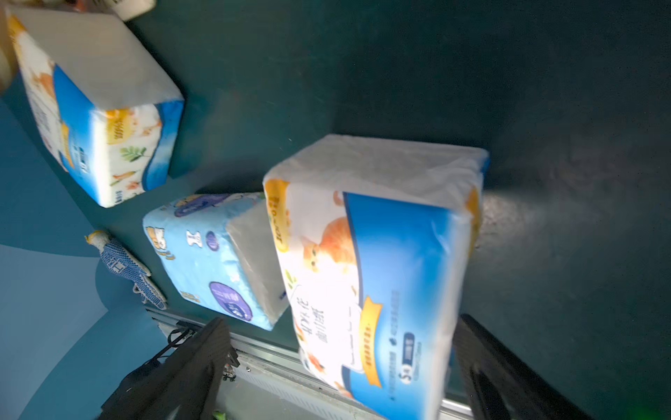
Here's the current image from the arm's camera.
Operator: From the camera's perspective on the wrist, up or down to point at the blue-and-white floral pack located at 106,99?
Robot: up
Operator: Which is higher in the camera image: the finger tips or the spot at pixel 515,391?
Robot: the finger tips
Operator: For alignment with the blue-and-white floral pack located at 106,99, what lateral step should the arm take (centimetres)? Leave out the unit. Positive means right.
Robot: -15.9
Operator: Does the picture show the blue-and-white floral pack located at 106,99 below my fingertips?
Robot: no
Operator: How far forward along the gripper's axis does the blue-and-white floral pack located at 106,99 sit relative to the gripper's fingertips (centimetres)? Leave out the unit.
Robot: 10.8
